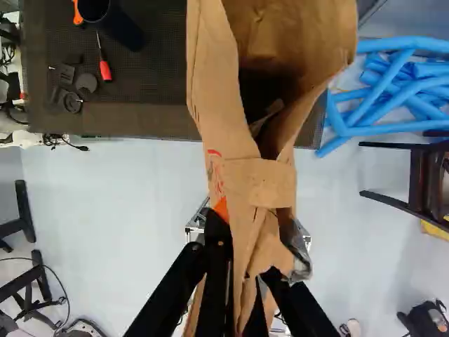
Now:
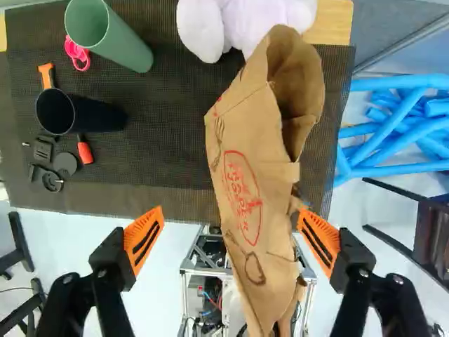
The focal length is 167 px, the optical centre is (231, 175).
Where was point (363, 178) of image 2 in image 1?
[360, 143]
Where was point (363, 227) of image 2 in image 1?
[360, 192]
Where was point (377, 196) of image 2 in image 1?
[372, 161]
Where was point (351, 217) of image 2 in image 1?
[347, 183]
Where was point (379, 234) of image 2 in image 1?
[376, 196]
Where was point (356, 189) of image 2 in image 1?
[353, 155]
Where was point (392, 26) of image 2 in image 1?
out of view
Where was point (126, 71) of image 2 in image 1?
out of view
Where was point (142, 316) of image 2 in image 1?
[141, 288]
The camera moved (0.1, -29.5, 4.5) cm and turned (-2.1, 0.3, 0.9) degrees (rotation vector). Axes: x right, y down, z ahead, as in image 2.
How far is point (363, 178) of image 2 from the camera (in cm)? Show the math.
Same point in image 1: (360, 143)
Lens distortion: small
Corrected for the turn = (360, 143) rotated by (2.1, -0.3, -0.9) degrees = (359, 135)
Shift in y = 135 − 178 = -43 px
Pixels from centre = 135 − 175 = -40 px
Depth = (focal length × move down − pixels from centre × move ahead) ÷ shift = (167 × (-29.5) − (-40) × 4.5) ÷ (-43) = (-4926.5 − (-180)) ÷ (-43) = -4746.5 ÷ (-43) = 110.4 cm
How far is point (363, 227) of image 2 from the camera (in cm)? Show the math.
Same point in image 1: (360, 192)
Lens distortion: small
Corrected for the turn = (360, 192) rotated by (2.1, -0.3, -0.9) degrees = (358, 184)
Shift in y = 184 − 227 = -43 px
Pixels from centre = 184 − 175 = 9 px
Depth = (focal length × move down − pixels from centre × move ahead) ÷ shift = (167 × (-29.5) − 9 × 4.5) ÷ (-43) = (-4926.5 − 40.5) ÷ (-43) = -4967 ÷ (-43) = 115.5 cm
